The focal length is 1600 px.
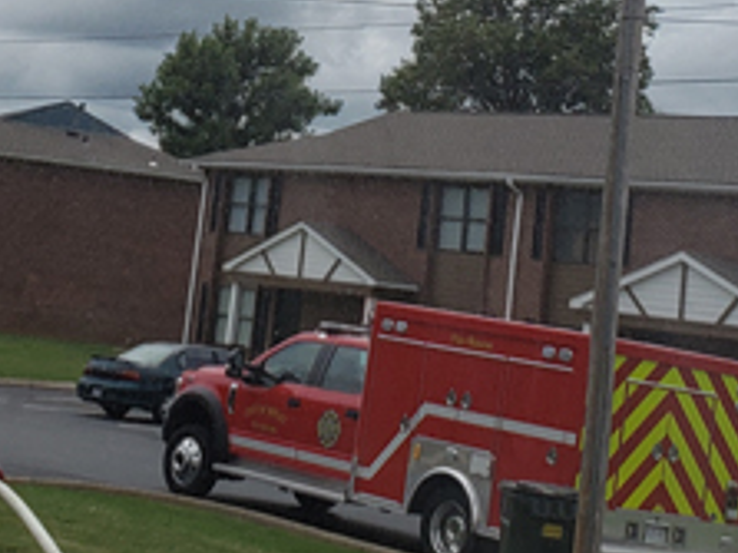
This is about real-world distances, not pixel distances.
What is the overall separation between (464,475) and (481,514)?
453mm

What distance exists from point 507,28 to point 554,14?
2.32 meters

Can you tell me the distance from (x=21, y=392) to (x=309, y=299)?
9901 millimetres

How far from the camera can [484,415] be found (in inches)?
565

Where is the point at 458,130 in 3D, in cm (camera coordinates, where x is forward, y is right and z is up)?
(4101, 230, 374)

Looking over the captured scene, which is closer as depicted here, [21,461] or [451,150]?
[21,461]

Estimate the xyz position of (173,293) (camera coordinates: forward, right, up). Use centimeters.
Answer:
(5254, -628, -53)

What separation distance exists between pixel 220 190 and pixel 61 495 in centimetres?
2923

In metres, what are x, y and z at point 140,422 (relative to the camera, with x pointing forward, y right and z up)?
(28.05, -3.91, -2.51)

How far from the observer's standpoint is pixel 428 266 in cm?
3855

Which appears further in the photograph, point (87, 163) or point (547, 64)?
point (547, 64)

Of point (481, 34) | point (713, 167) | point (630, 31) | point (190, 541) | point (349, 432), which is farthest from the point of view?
point (481, 34)

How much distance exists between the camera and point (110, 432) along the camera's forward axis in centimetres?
2480

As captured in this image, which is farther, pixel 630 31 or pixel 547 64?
pixel 547 64

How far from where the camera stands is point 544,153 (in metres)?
37.6

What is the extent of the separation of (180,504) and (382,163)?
24.5m

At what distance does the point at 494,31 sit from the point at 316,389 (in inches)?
1990

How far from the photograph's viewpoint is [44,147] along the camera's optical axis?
2057 inches

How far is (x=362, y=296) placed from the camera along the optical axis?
38.6m

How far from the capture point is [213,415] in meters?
17.0

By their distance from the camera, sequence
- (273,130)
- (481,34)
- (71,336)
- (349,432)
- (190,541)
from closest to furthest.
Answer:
(190,541) < (349,432) < (71,336) < (481,34) < (273,130)

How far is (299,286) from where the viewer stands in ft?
130

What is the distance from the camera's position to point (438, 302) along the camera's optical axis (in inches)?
1518
